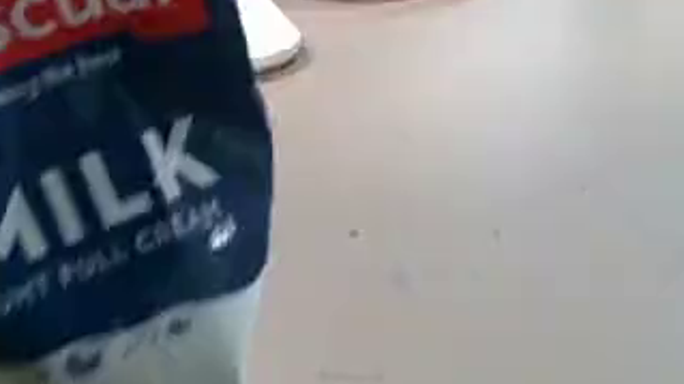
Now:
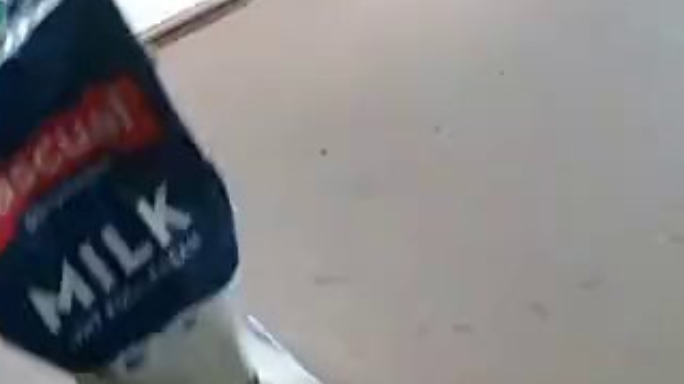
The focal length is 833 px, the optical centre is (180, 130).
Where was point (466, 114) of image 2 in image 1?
[534, 225]
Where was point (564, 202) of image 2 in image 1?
[661, 344]
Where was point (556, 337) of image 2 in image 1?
out of view
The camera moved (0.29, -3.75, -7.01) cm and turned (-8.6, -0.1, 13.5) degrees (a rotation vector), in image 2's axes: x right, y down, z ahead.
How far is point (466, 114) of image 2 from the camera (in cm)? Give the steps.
Same point in image 1: (534, 225)
Lens distortion: small
Without the rotation = (534, 225) rotated by (8.6, 0.1, -13.5) degrees = (534, 15)
Disparity in y = 15 − 114 = -99 px
Pixels from centre = 15 − 130 = -115 px
Depth = (focal length × move down − pixels from centre × move ahead) ÷ disparity = (833 × (-3.75) − (-115) × (-7.01)) ÷ (-99) = (-3123.75 − 806.15) ÷ (-99) = -3929.9 ÷ (-99) = 39.7 cm
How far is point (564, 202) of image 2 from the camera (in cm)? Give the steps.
Same point in image 1: (661, 344)
Lens distortion: small
Without the rotation = (661, 344) rotated by (8.6, 0.1, -13.5) degrees = (677, 101)
Disparity in x = 677 − 564 = 113 px
Pixels from centre = 677 − 180 = 497 px
Depth = (focal length × move right − pixels from centre × move ahead) ÷ disparity = (833 × 0.29 − 497 × (-7.01)) ÷ 113 = (241.57 − (-3483.97)) ÷ 113 = 3725.54 ÷ 113 = 33.0 cm
